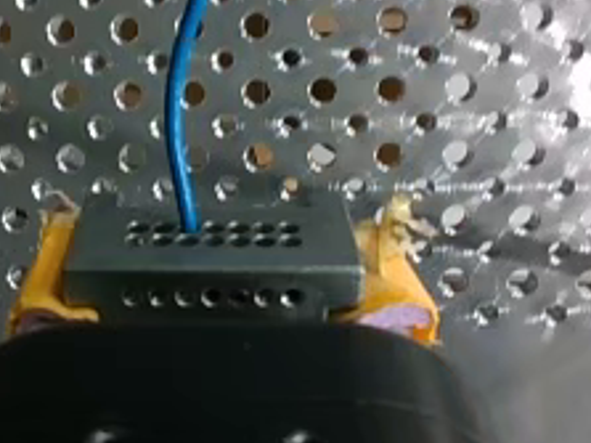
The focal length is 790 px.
### How far is the spot at pixel column 59, row 226 from me, looking through this camera? Tell me briefly.
0.127 m.

### Looking at this photo, is the spot at pixel column 215, row 171 or the spot at pixel column 303, row 348 farther from where the picture was taken? Tell me briefly.
Probably the spot at pixel column 215, row 171.

### How far back from the spot at pixel column 213, row 234 is the spot at pixel column 518, row 433 along the optical axis? Tell me briefly.
Roughly 0.149 m.

### Depth reading at the spot at pixel column 104, row 221? Tell me briefly.
Depth: 0.123 m.

### I want to know how far the spot at pixel column 549, row 173 is from the camera. Answer in a sentence.
The camera is 0.250 m from the spot at pixel column 549, row 173.

